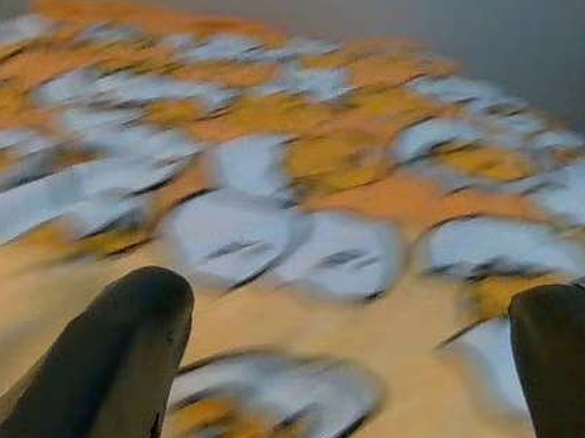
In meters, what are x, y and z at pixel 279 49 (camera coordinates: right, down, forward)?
(-0.021, -0.282, 0.978)

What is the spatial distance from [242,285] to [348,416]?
12.4 centimetres

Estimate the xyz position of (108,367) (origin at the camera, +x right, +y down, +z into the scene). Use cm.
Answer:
(-2.2, 1.8, 6.9)

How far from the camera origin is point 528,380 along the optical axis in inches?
3.84

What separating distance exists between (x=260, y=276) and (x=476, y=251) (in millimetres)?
165

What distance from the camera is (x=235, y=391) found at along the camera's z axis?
10.74 inches

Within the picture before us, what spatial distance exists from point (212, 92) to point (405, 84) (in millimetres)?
288

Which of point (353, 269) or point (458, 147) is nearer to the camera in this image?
point (353, 269)

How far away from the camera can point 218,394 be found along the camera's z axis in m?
0.269

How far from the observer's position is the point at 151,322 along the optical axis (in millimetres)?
86

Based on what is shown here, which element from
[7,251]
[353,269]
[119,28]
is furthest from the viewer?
[119,28]

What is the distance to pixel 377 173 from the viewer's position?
1.785 ft

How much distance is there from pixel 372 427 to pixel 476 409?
57mm

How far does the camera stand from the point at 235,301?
13.56 inches

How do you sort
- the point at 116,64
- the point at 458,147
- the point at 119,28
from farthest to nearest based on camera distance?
the point at 119,28 → the point at 116,64 → the point at 458,147

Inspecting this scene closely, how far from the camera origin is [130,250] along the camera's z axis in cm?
38.8

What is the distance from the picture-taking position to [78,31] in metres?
0.965

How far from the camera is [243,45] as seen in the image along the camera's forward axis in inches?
38.77

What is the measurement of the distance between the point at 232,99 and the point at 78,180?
0.297m

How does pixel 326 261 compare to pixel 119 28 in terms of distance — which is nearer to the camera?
pixel 326 261

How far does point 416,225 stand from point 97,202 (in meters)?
0.249

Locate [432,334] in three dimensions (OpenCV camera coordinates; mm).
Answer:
(82, 68, 329)

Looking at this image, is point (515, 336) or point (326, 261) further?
point (326, 261)
